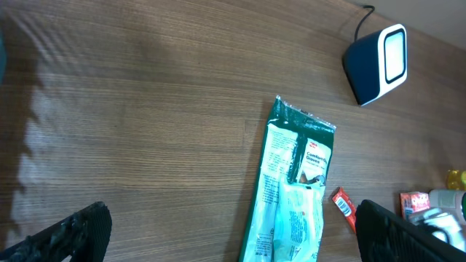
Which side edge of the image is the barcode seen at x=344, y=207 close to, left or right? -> right
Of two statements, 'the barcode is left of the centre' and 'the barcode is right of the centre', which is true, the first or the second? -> the second
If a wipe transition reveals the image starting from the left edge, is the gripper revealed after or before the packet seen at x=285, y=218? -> before
